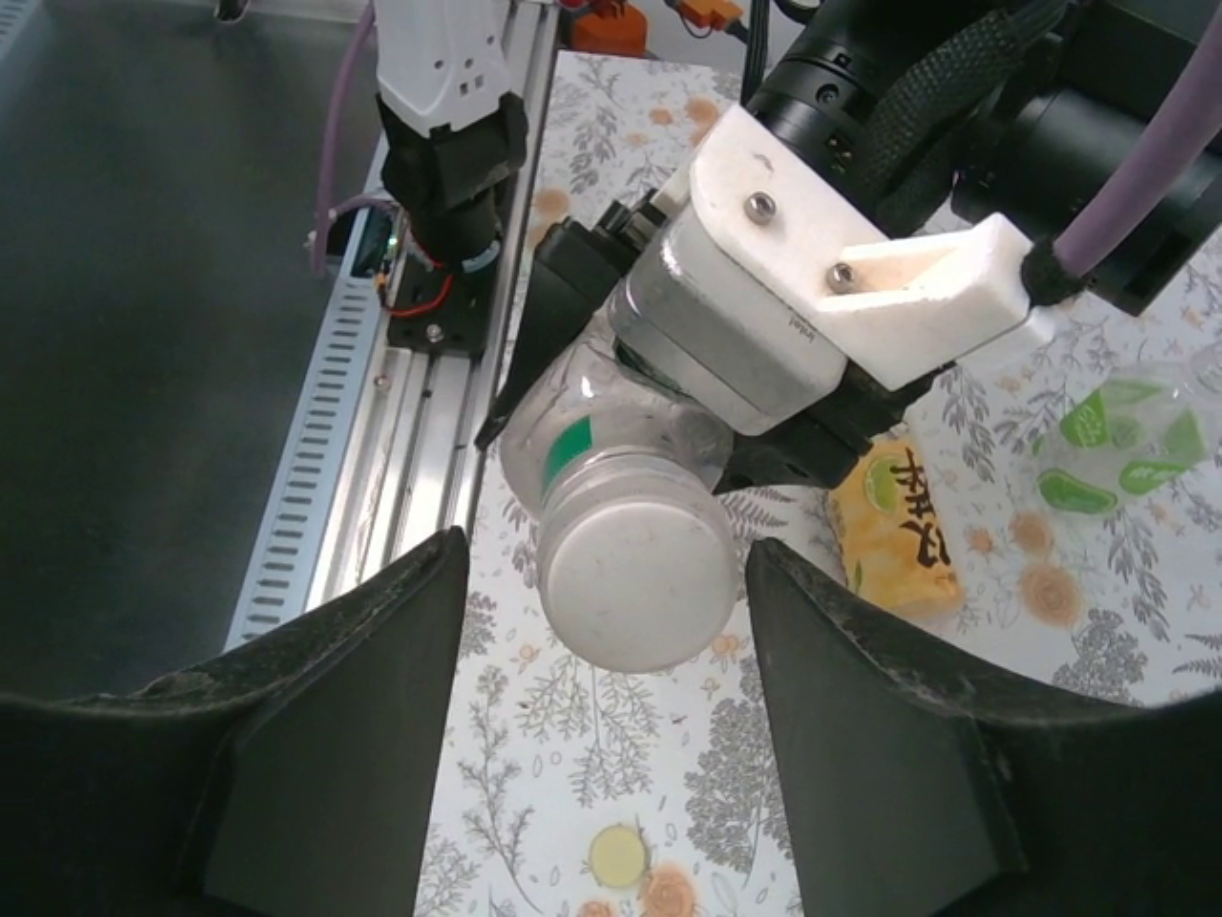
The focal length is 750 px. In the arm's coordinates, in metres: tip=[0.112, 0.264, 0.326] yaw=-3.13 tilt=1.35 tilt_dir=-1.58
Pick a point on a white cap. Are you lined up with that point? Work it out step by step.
White cap: at (634, 562)
Spot straight below the gripper: (605, 552)
Gap right in the image ~ 0.005 m
Gap up in the image ~ -0.004 m
Image right, in the arm's axes = (cos(yaw), sin(yaw)) = (cos(-3.13), sin(-3.13)) = (-1.000, -0.012)
Image up, in the arm's axes = (-sin(yaw), cos(yaw)) = (0.012, -1.000)
Move = gap right * image right + gap up * image up = 0.005 * (-1.000, -0.012) + (-0.004) * (0.012, -1.000) = (-0.005, 0.004) m
Target = tip + move = (0.112, 0.264) + (-0.005, 0.004) = (0.107, 0.268) m
Length of the move = sqrt((-0.005)**2 + 0.004**2) = 0.006 m
Lined up (within 0.02 m)? 0.006 < 0.02, so yes
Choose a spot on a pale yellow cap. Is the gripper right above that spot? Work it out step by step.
Pale yellow cap: at (615, 853)
Spot straight below the gripper: (605, 552)
Gap right in the image ~ 0.028 m
Gap up in the image ~ -0.055 m
Image right, in the arm's axes = (cos(yaw), sin(yaw)) = (cos(-3.13), sin(-3.13)) = (-1.000, -0.012)
Image up, in the arm's axes = (-sin(yaw), cos(yaw)) = (0.012, -1.000)
Move = gap right * image right + gap up * image up = 0.028 * (-1.000, -0.012) + (-0.055) * (0.012, -1.000) = (-0.029, 0.055) m
Target = tip + move = (0.112, 0.264) + (-0.029, 0.055) = (0.083, 0.319) m
Length of the move = sqrt((-0.029)**2 + 0.055**2) = 0.062 m
Lined up (within 0.02 m)? 0.062 >= 0.02, so no
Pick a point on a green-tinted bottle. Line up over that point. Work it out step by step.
Green-tinted bottle: at (1127, 440)
Spot straight below the gripper: (605, 552)
Gap right in the image ~ 0.313 m
Gap up in the image ~ 0.153 m
Image right, in the arm's axes = (cos(yaw), sin(yaw)) = (cos(-3.13), sin(-3.13)) = (-1.000, -0.012)
Image up, in the arm's axes = (-sin(yaw), cos(yaw)) = (0.012, -1.000)
Move = gap right * image right + gap up * image up = 0.313 * (-1.000, -0.012) + 0.153 * (0.012, -1.000) = (-0.311, -0.157) m
Target = tip + move = (0.112, 0.264) + (-0.311, -0.157) = (-0.199, 0.107) m
Length of the move = sqrt((-0.311)**2 + (-0.157)**2) = 0.348 m
Already lined up (within 0.02 m)? 0.348 >= 0.02, so no
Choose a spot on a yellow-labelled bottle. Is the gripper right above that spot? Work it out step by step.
Yellow-labelled bottle: at (898, 526)
Spot straight below the gripper: (605, 552)
Gap right in the image ~ 0.187 m
Gap up in the image ~ 0.114 m
Image right, in the arm's axes = (cos(yaw), sin(yaw)) = (cos(-3.13), sin(-3.13)) = (-1.000, -0.012)
Image up, in the arm's axes = (-sin(yaw), cos(yaw)) = (0.012, -1.000)
Move = gap right * image right + gap up * image up = 0.187 * (-1.000, -0.012) + 0.114 * (0.012, -1.000) = (-0.186, -0.116) m
Target = tip + move = (0.112, 0.264) + (-0.186, -0.116) = (-0.074, 0.148) m
Length of the move = sqrt((-0.186)**2 + (-0.116)**2) = 0.219 m
Lined up (within 0.02 m)? 0.219 >= 0.02, so no
